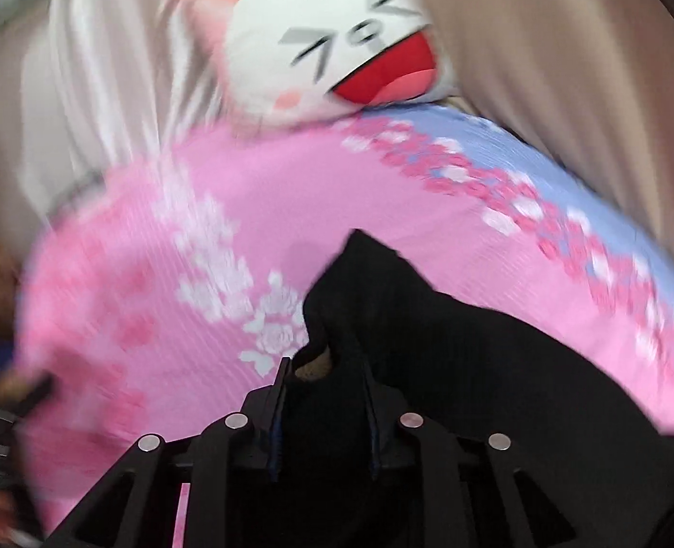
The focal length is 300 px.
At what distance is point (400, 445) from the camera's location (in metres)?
0.064

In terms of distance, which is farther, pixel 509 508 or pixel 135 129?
pixel 135 129

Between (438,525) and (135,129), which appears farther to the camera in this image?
(135,129)

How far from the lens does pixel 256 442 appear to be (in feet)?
0.208

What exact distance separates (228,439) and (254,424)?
0.010 meters

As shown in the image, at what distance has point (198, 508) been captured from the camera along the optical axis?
1.47 inches

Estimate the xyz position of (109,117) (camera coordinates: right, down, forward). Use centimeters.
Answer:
(-25.2, -18.2, 22.4)

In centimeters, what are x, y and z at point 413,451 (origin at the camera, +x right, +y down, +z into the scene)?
(1.9, 4.3, 6.1)

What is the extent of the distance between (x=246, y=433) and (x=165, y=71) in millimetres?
341

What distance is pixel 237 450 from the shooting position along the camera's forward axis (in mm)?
60

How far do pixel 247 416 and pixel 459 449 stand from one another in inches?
2.23

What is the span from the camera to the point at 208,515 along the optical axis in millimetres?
36

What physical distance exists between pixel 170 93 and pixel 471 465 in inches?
15.03

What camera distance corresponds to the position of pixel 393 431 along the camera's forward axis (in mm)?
68

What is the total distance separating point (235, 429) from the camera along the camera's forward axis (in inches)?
2.51

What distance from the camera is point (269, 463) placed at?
5.8 centimetres

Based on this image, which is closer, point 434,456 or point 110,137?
point 434,456

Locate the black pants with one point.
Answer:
(469, 361)

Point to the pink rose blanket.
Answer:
(254,193)
